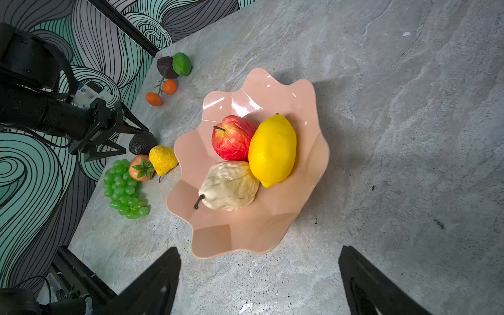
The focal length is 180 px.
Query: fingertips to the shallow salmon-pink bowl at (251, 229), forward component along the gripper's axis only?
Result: 9.5 cm.
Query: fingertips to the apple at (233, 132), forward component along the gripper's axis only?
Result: 16.5 cm.
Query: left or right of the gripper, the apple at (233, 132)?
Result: Left.
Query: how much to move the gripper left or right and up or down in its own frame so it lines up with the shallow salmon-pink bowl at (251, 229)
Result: 0.8 cm to the left / 8.7 cm down.
